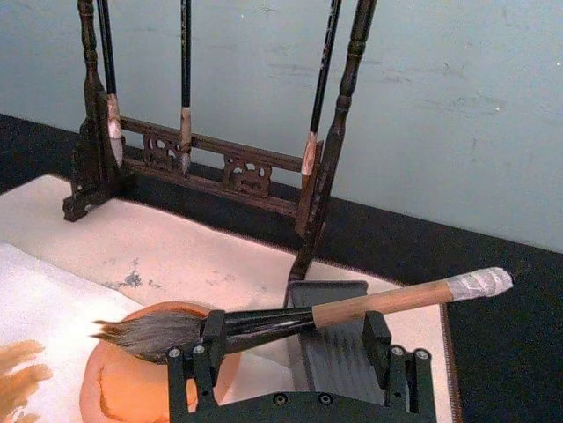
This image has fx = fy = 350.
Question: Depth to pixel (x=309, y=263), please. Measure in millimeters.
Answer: 328 millimeters.

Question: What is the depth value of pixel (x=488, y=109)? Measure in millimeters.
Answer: 389 millimeters.

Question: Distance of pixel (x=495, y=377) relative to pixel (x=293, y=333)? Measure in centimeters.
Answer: 17.4 centimeters.

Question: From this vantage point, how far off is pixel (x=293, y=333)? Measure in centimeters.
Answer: 21.0 centimeters.

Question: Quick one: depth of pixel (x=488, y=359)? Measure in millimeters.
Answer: 278 millimeters.

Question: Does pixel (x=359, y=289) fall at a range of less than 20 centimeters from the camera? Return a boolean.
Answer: False

